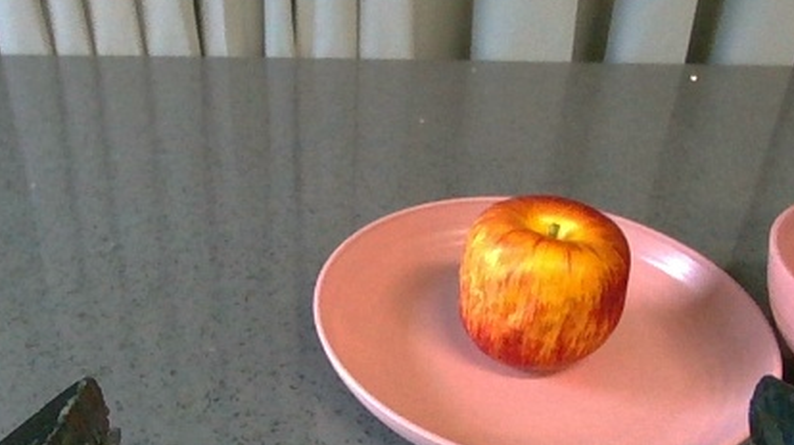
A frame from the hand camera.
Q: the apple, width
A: Probably around 6.4 cm.
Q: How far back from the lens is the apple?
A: That's 29.0 cm.
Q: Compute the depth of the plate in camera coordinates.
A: About 30.6 cm.
